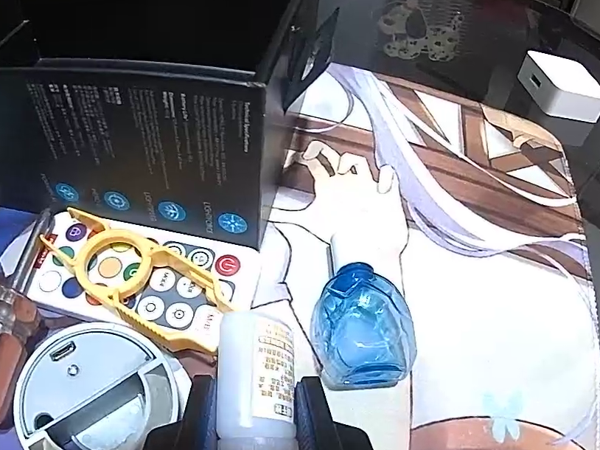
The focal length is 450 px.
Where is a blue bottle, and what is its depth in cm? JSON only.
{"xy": [363, 326], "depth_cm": 13.4}
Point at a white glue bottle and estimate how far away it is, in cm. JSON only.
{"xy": [256, 346], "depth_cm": 11.6}
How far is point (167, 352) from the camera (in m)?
0.141
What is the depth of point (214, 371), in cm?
14.0
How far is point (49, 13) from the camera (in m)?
0.205
